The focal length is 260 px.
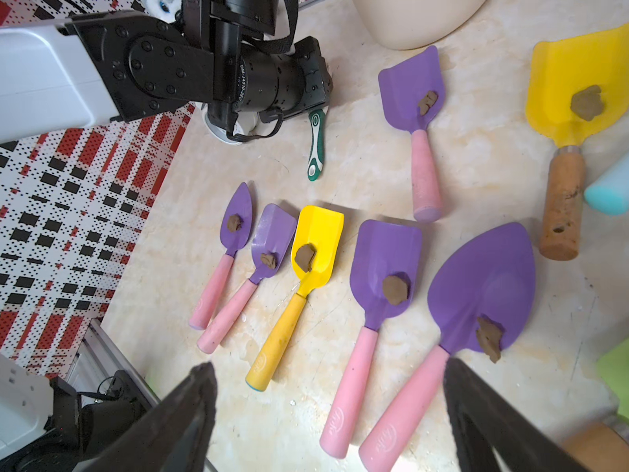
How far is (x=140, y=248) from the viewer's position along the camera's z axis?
2.026 feet

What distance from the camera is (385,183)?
308 mm

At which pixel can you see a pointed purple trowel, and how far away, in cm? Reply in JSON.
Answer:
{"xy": [481, 286], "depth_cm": 21.8}

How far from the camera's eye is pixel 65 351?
0.603 meters

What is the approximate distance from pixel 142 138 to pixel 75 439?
1.825 ft

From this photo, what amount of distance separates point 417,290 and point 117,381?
20.84 inches

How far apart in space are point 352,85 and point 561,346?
1.217 feet

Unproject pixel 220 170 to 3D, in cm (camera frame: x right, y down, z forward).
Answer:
(-18.2, -12.0, 52.6)

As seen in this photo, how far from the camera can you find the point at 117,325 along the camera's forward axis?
0.566m

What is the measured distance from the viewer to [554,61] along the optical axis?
8.83 inches

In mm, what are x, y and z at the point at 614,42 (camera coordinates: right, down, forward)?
(245, -147, 200)

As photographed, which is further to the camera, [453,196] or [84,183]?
[84,183]

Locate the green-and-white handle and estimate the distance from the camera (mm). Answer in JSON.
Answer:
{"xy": [316, 142], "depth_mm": 376}

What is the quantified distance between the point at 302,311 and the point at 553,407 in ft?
0.761

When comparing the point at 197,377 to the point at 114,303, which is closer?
the point at 197,377

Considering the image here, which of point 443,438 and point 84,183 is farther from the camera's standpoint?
point 84,183

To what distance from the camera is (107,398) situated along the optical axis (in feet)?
1.469

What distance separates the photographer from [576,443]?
15.5 cm

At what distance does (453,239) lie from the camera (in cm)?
24.6
